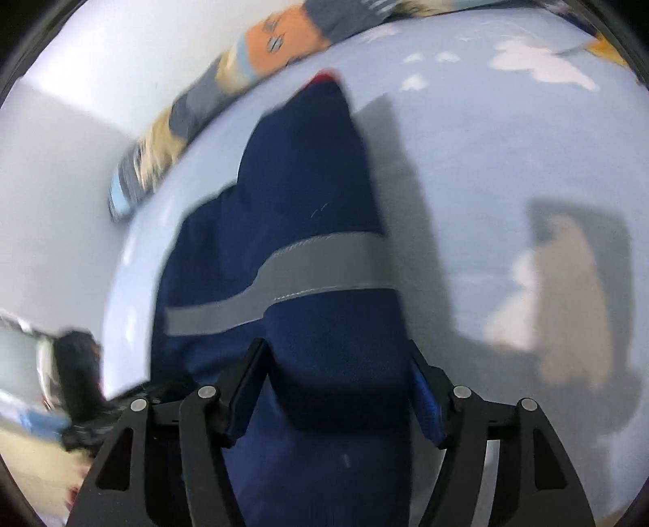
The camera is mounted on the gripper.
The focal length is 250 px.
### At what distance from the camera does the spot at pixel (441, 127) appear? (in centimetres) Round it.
16cm

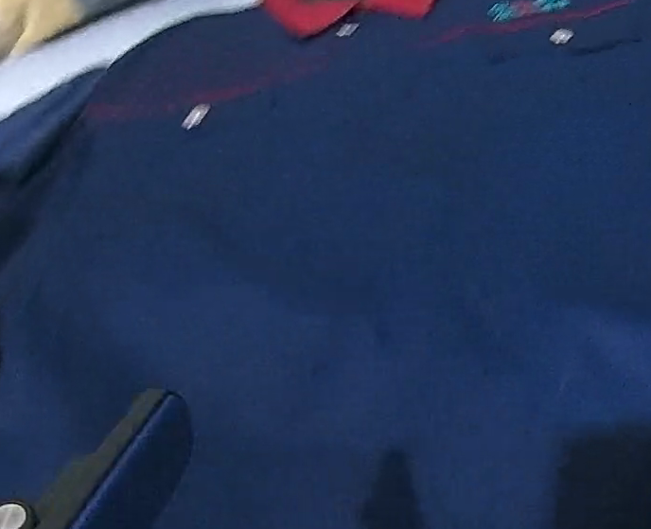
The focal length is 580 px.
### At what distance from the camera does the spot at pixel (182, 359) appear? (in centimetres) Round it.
23cm

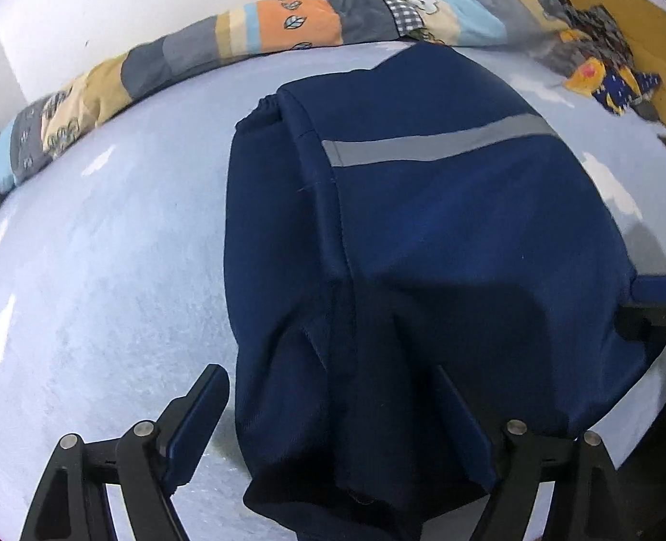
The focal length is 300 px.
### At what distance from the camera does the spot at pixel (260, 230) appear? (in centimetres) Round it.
14cm

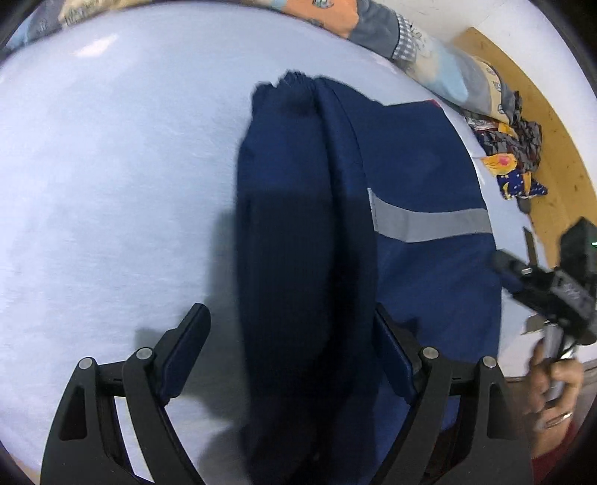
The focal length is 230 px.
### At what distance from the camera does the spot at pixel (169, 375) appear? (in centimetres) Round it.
6cm

